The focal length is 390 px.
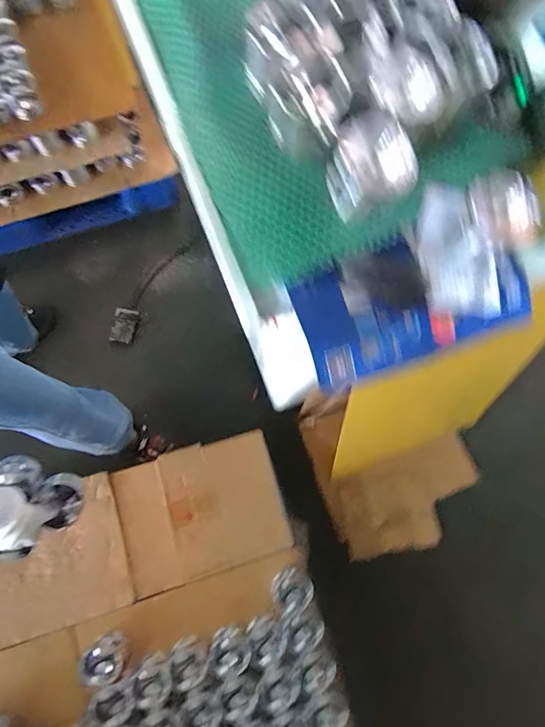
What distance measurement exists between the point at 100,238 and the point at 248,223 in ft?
2.945

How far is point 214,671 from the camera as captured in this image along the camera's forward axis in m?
0.820

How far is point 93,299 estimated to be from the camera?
1.152 m

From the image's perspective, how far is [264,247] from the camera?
1.564ft

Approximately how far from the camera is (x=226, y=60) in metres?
0.508

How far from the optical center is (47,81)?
42.60 inches

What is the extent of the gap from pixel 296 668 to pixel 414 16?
115.7cm

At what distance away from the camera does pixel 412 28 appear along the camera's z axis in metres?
0.469

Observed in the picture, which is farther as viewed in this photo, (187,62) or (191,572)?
(191,572)

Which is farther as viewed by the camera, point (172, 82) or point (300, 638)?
point (300, 638)

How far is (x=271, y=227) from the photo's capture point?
0.474m

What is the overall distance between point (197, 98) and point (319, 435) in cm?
87.8

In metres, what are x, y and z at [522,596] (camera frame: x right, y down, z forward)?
(1.204, 1.122, 1.867)

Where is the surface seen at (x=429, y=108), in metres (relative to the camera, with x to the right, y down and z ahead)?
(0.186, -0.301, 0.459)

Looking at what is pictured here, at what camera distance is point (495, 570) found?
6.420 feet

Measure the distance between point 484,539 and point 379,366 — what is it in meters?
2.064

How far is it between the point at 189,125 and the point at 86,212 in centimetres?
80.3

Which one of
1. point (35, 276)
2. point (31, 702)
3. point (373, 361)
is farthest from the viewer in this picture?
point (35, 276)

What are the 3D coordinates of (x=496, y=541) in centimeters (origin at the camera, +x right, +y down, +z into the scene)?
(116.5, 92.6, 201.4)

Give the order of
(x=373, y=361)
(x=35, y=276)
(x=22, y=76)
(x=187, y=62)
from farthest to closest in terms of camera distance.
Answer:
(x=35, y=276) > (x=22, y=76) > (x=187, y=62) > (x=373, y=361)

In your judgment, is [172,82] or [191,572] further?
[191,572]

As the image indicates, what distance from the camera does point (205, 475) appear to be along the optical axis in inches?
37.38

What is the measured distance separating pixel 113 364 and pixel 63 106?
740mm
